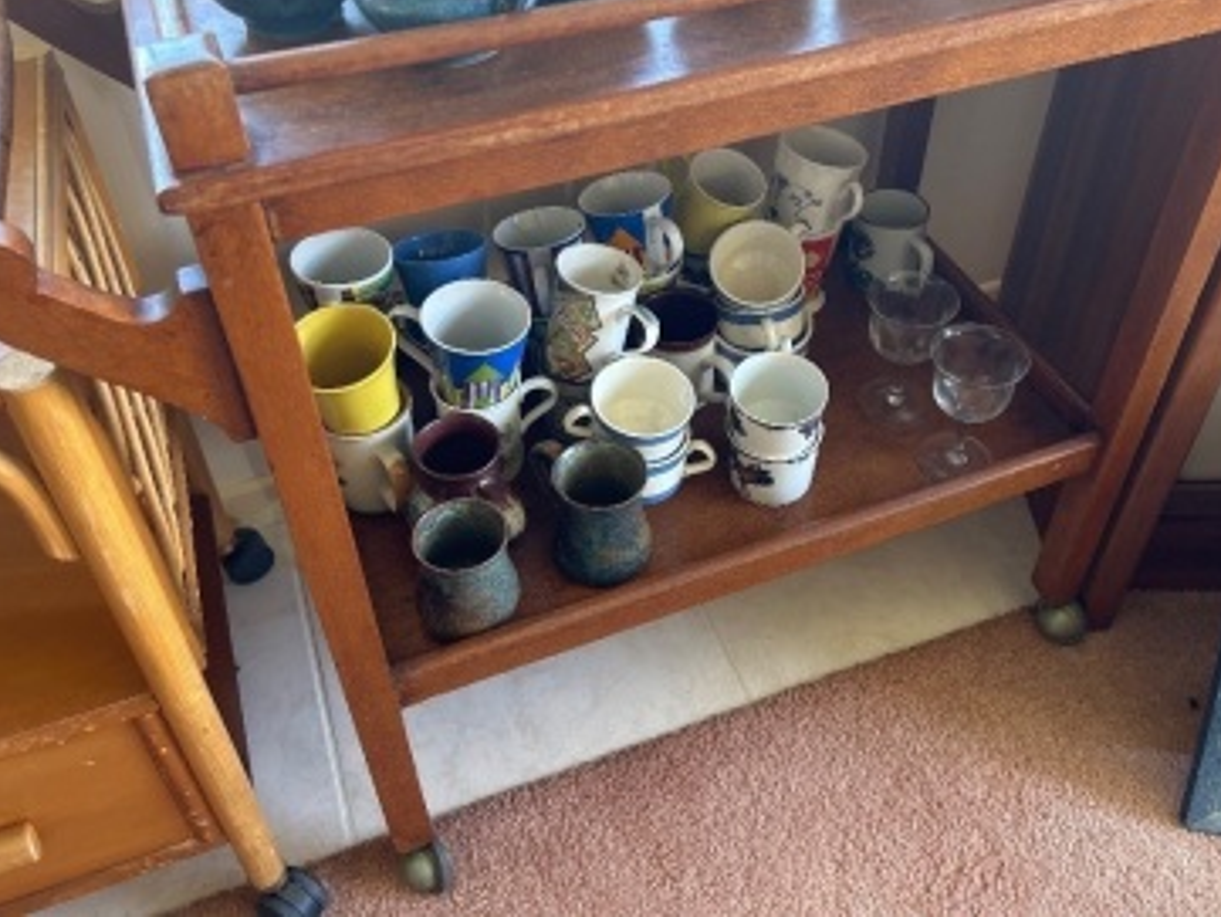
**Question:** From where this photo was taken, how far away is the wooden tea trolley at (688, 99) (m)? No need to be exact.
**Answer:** Approx. 0.90 meters.

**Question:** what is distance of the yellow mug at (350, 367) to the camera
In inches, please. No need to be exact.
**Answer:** Approx. 46 inches.

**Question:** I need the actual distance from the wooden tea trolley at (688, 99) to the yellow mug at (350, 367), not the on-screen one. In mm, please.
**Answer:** Approx. 382 millimeters.

